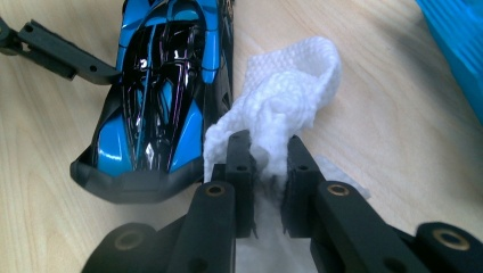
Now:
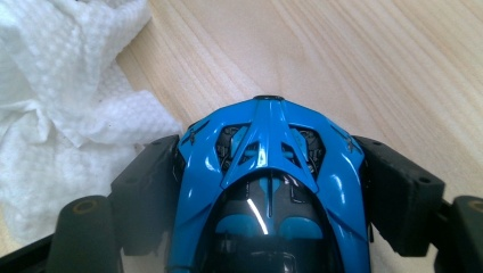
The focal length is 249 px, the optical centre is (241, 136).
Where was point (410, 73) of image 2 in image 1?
out of view
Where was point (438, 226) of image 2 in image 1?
on the gripper
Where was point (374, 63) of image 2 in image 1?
out of view
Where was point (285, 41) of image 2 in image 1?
out of view
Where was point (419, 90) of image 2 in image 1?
out of view
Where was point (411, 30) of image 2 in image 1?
out of view
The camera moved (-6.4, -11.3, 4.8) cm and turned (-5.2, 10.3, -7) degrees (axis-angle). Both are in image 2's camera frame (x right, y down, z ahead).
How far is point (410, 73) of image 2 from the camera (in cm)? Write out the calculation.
Match in image 1: out of view, so can't triangulate
Depth ≈ 11.8 cm
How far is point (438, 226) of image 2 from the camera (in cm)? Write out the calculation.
Match in image 1: it moves with the camera, so can't triangulate
Depth ≈ 6.1 cm
